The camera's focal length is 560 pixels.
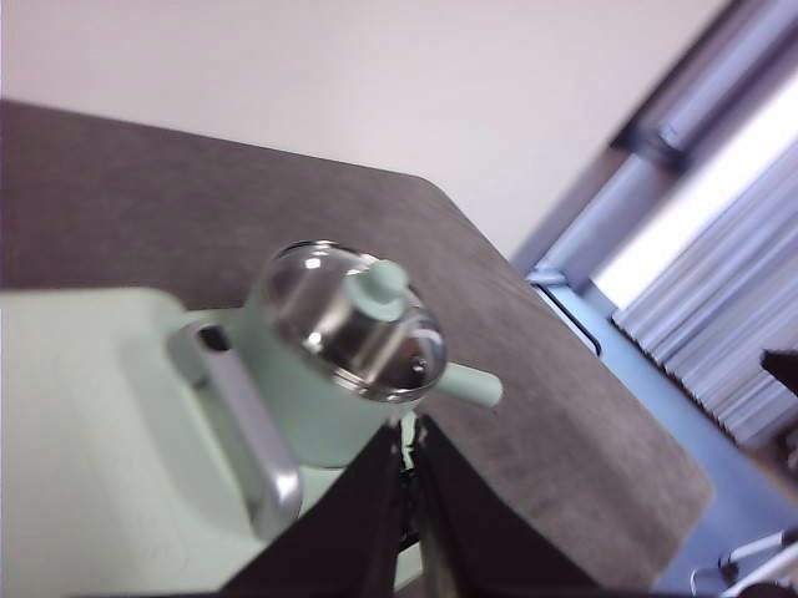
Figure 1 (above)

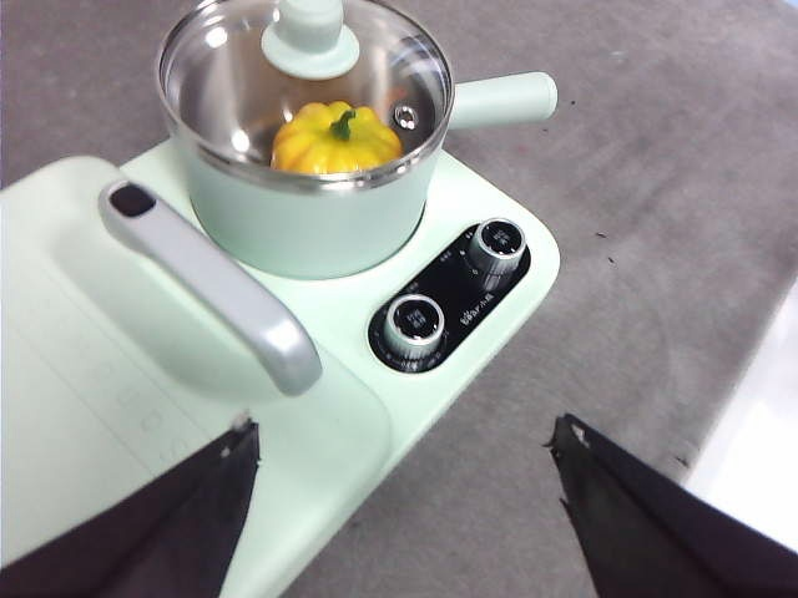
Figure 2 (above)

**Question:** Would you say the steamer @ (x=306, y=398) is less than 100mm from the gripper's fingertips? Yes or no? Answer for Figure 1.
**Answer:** No

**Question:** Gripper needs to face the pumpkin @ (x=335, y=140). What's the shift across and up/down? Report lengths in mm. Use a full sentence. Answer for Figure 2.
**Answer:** Lining the jaws up with the pumpkin @ (x=335, y=140) requires a translation of 44mm left and 43mm up.

